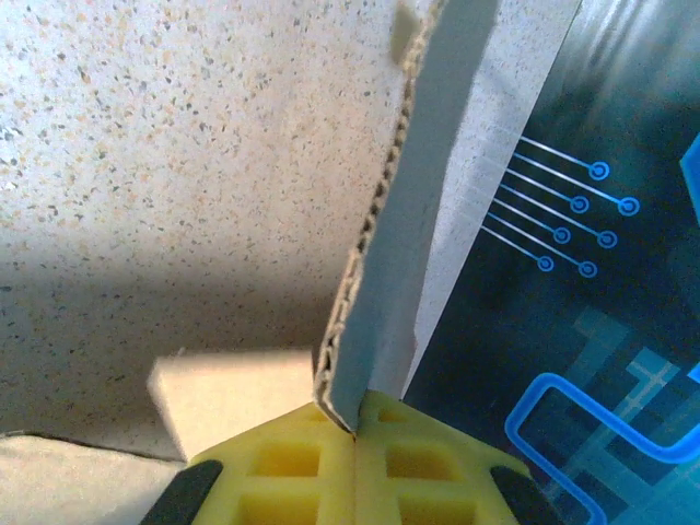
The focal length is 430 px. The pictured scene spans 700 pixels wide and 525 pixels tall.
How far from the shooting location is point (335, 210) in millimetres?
309

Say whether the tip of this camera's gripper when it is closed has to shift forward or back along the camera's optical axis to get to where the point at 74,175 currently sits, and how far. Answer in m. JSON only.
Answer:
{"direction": "forward", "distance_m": 0.086}

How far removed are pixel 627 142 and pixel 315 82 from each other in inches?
12.11

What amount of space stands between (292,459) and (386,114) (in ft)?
0.846

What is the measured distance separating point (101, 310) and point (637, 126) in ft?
1.442

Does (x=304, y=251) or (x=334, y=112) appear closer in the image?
(x=334, y=112)

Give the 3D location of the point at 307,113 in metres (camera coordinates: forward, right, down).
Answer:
(0.244, -0.024, -0.085)

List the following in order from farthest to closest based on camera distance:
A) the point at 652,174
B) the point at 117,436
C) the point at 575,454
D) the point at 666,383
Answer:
the point at 575,454 > the point at 666,383 > the point at 652,174 > the point at 117,436

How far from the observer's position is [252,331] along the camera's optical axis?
0.323 metres

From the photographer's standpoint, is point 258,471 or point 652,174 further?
point 652,174

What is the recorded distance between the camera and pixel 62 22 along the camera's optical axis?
150 millimetres

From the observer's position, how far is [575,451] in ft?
1.627

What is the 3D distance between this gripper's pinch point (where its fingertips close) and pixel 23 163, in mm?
165

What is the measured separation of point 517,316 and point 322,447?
1.583 feet

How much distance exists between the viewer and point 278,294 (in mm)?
319

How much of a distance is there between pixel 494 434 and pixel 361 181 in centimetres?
43.7

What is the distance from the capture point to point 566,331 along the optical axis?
0.467 meters

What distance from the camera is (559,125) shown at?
0.418 meters

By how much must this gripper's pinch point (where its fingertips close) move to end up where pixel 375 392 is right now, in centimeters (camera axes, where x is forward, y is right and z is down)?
(-0.4, 0.4, -0.7)

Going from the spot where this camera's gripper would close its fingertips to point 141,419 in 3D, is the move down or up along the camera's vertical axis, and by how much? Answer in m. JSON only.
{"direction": "down", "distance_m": 0.075}

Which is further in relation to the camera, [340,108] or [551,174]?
[551,174]

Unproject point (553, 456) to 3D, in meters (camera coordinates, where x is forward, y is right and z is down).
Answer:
(0.518, 0.250, 0.239)

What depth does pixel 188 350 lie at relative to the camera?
0.941 feet

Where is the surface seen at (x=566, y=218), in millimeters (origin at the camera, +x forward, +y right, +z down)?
(437, 223, -45)

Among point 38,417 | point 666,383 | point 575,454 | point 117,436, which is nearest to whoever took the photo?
point 38,417

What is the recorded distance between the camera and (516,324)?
0.509 meters

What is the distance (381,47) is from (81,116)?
16.7 cm
